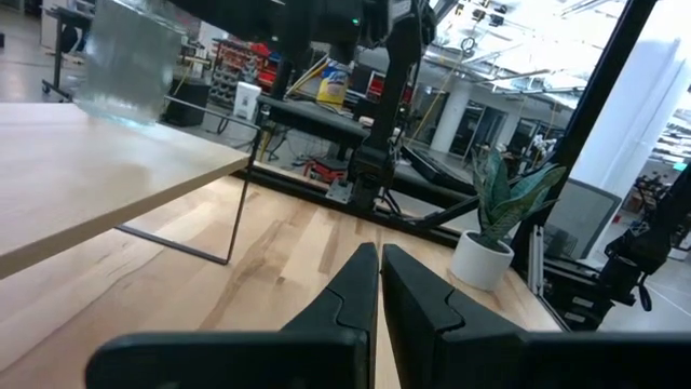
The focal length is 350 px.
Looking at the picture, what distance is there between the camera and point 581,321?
79.7 centimetres

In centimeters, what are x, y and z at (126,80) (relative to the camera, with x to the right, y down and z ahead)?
(-17.8, -9.4, 27.7)

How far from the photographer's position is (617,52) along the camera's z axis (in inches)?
23.66

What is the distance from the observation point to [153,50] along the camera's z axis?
280mm

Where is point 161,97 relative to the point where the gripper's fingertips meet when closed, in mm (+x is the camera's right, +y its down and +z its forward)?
(-170, -104, 187)

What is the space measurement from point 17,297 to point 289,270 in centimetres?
26.6

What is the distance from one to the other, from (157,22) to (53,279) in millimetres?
255

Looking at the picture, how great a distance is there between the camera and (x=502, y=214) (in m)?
0.627

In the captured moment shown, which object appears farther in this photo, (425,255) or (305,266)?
(425,255)

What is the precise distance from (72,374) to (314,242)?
0.356 meters

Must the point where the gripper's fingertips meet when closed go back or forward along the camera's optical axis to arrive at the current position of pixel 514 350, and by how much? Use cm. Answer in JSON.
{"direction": "back", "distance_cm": 7.3}

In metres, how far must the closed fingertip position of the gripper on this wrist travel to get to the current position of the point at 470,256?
0.564

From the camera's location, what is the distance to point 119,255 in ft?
1.267

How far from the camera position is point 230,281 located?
402 millimetres

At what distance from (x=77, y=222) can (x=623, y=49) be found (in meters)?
0.789

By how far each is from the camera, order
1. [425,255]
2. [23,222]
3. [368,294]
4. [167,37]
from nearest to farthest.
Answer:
[368,294], [23,222], [167,37], [425,255]

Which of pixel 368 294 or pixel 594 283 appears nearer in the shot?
pixel 368 294

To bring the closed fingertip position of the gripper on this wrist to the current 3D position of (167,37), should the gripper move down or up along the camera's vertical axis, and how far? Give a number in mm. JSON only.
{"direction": "up", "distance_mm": 149}

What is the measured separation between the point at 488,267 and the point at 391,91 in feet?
1.216

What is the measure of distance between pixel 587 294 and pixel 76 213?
0.935 metres

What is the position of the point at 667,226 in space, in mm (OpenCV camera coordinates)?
(713, 65, 773)

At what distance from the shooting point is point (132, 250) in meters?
0.402

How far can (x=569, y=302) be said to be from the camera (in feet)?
2.590

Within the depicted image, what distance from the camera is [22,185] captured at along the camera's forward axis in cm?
19.1

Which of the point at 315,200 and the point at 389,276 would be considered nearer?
the point at 389,276

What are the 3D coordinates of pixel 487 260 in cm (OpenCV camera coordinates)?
(24.4, 11.1, 61.2)

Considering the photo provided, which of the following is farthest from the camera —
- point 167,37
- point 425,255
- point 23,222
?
point 425,255
